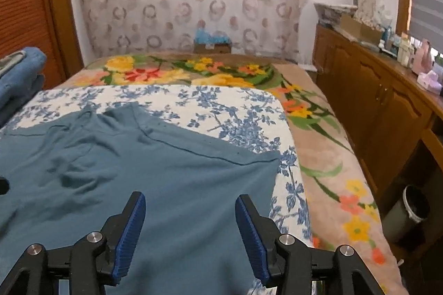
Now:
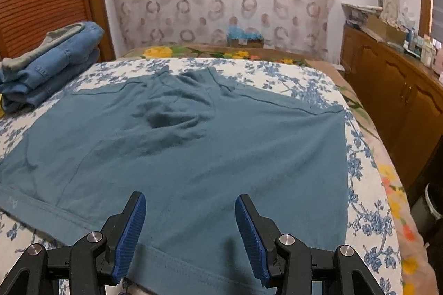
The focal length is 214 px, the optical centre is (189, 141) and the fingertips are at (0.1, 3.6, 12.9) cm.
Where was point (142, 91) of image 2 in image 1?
[62, 137]
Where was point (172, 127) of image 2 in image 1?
[72, 191]
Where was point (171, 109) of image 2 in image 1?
[76, 167]
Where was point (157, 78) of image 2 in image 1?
[79, 119]
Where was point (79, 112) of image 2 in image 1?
[11, 159]
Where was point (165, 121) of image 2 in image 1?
[69, 182]
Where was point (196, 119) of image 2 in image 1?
[95, 181]
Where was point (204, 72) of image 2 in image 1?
[126, 109]
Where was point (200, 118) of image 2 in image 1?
[100, 179]
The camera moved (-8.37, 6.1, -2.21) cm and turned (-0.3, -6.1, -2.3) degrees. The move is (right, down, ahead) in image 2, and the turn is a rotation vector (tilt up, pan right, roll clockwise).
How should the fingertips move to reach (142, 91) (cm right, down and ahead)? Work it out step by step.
Match in image 1: (62, 137)
Lens distortion: too large to triangulate
Depth ~ 30.8 cm
Right of the camera ~ -7.1 cm
Down from the camera ~ -7.5 cm
Offset = (right, down, depth) - fingertips = (-7.1, -7.5, 30.8) - (0.1, 3.6, 12.9) = (-7.2, -11.1, 17.9) cm
Would the fingertips close on that exact spot? no
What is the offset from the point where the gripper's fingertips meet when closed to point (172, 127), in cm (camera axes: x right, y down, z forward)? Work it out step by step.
Match in image 1: (72, 191)
Lens distortion: too large to triangulate
Depth ~ 22.7 cm
Right of the camera = (x - centre x) * depth / focal length = (172 - 189) * 22.7 / 214 = -1.8 cm
Down from the camera = (y - centre y) * depth / focal length = (127 - 141) * 22.7 / 214 = -1.5 cm
Offset = (right, down, depth) - fingertips = (-1.8, -1.5, 22.7) - (0.1, 3.6, 12.9) = (-1.9, -5.1, 9.8) cm
Would the fingertips close on that exact spot? no
